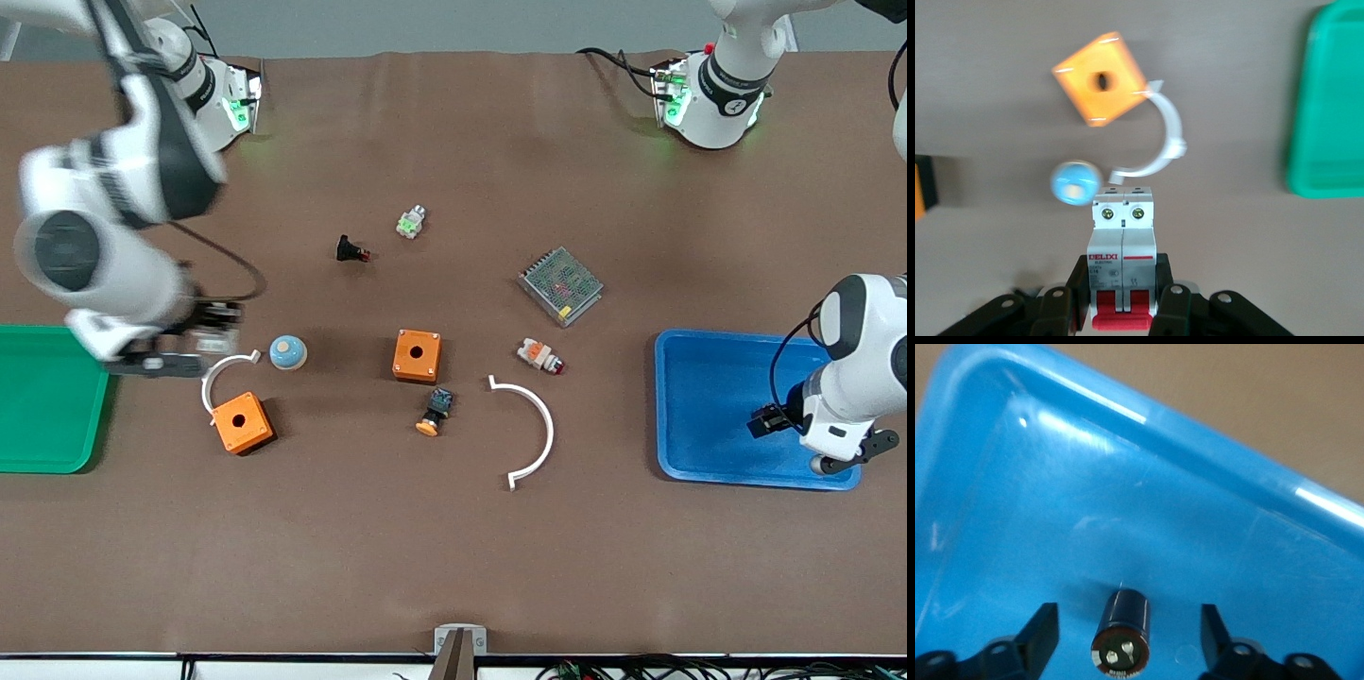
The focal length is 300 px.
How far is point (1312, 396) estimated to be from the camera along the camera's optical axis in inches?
6.83

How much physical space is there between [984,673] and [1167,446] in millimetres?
127

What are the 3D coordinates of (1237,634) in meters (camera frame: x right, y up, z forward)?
(0.066, -0.083, 0.201)

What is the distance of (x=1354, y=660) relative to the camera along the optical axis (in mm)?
201

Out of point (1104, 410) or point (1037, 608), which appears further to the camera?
point (1037, 608)

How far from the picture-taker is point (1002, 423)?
0.595 feet

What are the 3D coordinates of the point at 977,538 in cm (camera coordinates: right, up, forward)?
(-10.4, -1.7, 19.6)

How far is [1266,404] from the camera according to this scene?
0.176 meters

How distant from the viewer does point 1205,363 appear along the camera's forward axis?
0.568 ft

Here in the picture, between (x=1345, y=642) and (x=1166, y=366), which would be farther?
(x=1345, y=642)

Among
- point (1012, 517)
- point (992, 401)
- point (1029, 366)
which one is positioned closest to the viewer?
point (1029, 366)

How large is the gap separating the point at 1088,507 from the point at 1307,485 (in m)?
0.126

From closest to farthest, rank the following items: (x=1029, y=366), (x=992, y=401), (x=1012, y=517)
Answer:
1. (x=1029, y=366)
2. (x=992, y=401)
3. (x=1012, y=517)

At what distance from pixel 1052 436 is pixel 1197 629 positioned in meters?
0.155

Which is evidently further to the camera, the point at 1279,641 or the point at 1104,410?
the point at 1279,641

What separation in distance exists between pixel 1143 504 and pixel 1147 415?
0.057m

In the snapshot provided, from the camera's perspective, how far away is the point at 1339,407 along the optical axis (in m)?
0.174

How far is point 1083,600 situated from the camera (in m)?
0.202

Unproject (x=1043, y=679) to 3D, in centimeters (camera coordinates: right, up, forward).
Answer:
(-6.8, -11.9, 21.4)

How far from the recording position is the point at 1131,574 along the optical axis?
7.76 inches

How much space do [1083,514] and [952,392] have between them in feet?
0.306

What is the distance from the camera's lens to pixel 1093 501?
189mm

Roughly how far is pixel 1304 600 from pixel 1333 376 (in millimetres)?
140
